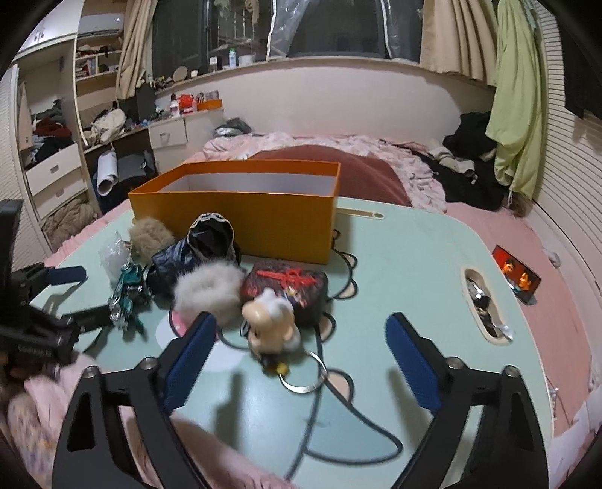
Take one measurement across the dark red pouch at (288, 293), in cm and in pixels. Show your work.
Physical size ≈ 5.8 cm
Edge pixels: (243, 282), (325, 302)
Apparent size = √((325 - 243)² + (302 - 282)²) = 84 px
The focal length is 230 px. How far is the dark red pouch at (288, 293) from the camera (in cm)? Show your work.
Distance from the camera = focal length × physical size / apparent size = 230 × 5.8 / 84 = 15.9 cm
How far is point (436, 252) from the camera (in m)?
0.232
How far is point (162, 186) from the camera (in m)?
0.273
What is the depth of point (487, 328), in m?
0.142
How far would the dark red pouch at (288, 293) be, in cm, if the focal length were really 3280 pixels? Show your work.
Distance from the camera = focal length × physical size / apparent size = 3280 × 5.8 / 84 = 226.5 cm
